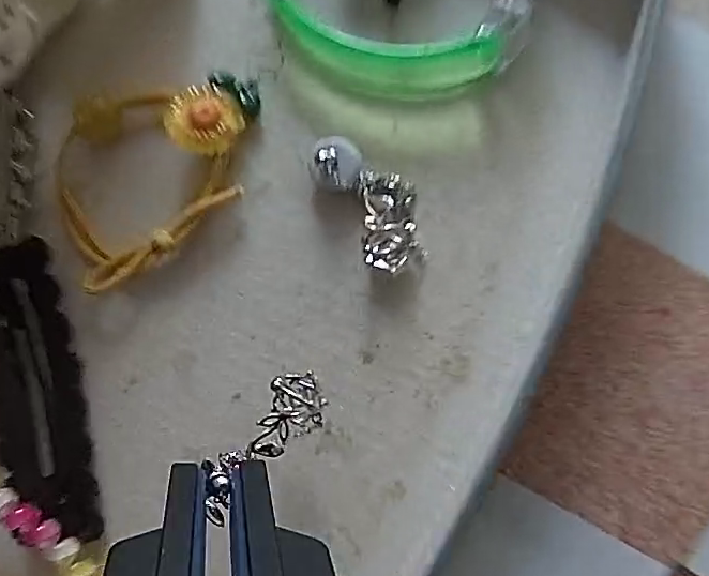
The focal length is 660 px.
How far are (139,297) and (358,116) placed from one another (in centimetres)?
7.1

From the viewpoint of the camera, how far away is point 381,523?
145mm

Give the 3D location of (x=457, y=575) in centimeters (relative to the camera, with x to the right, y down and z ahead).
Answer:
(2.7, 6.6, 14.3)

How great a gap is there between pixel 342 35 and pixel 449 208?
0.152 ft

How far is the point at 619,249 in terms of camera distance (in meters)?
0.147

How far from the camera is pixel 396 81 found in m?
0.151

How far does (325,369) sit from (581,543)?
0.074 metres

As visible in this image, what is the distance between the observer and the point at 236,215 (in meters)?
0.158

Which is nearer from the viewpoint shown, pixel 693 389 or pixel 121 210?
pixel 693 389

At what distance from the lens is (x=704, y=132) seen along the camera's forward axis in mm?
147

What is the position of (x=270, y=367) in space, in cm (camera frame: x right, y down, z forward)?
(-1.9, 1.9, 15.2)

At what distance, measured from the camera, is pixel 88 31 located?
0.173 m

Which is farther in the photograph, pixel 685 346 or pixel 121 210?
pixel 121 210

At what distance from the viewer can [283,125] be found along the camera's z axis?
160mm

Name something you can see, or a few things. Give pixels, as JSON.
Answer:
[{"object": "tray", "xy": [551, 274]}]

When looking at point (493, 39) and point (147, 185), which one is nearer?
point (493, 39)

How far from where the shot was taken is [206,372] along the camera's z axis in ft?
0.507

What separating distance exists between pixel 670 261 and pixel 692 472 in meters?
0.049
